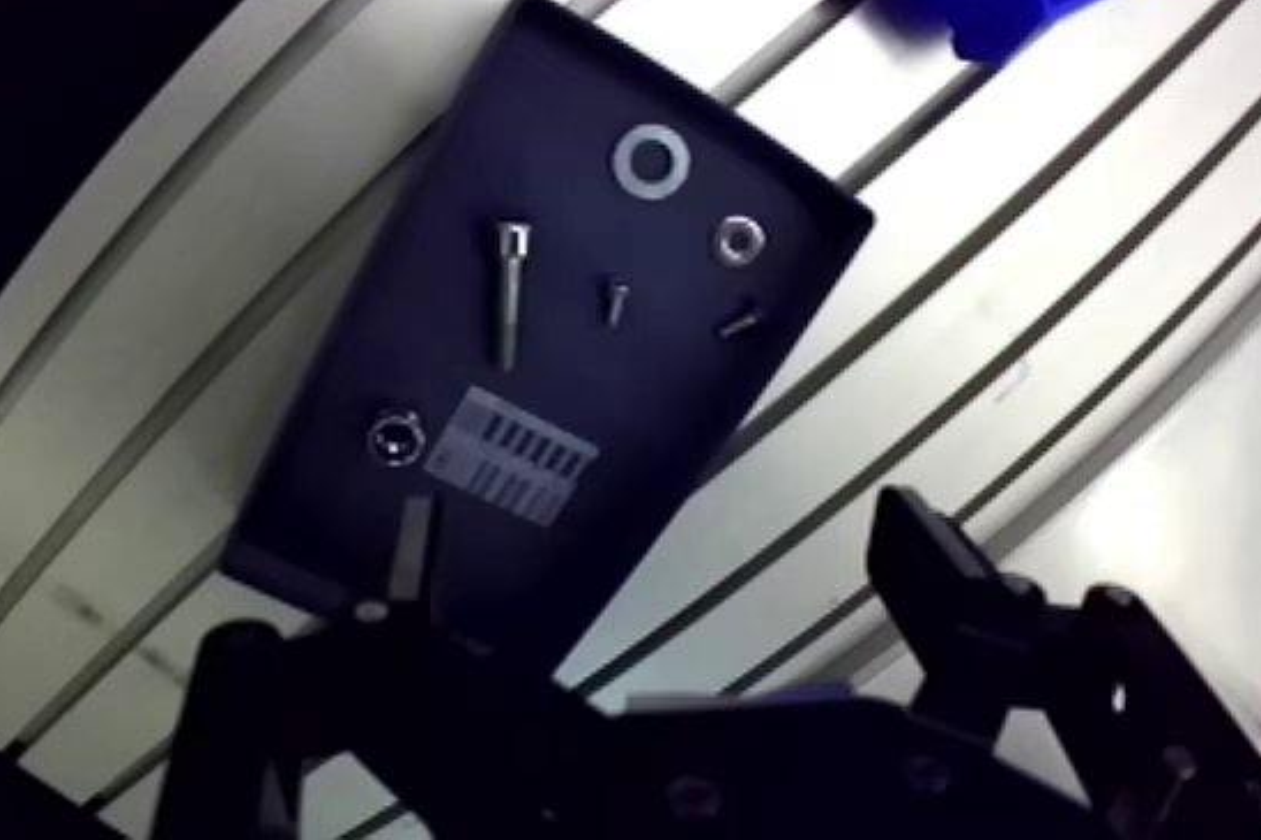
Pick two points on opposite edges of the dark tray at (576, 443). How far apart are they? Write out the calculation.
Real span ≈ 12.9 cm
Edge pixels: (362, 270), (698, 474)
Span in pixels = √((698 - 362)² + (474 - 270)²) = 393 px
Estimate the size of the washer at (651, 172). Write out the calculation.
Real span ≈ 2.3 cm
Edge pixels: (651, 125), (651, 199)
Span in pixels = 199 - 125 = 74 px
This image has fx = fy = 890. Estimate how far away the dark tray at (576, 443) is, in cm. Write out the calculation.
Distance = focal length × real span / span in pixels = 890 × 12.9 / 393 = 29.2 cm
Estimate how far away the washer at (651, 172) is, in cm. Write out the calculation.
Distance = focal length × real span / span in pixels = 890 × 2.3 / 74 = 27.7 cm
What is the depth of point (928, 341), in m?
0.298
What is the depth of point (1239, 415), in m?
0.311
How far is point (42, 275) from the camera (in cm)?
27.0
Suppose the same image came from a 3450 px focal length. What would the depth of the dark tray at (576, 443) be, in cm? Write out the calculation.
Distance = focal length × real span / span in pixels = 3450 × 12.9 / 393 = 113.2 cm
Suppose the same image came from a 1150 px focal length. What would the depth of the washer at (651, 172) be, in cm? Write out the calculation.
Distance = focal length × real span / span in pixels = 1150 × 2.3 / 74 = 35.7 cm
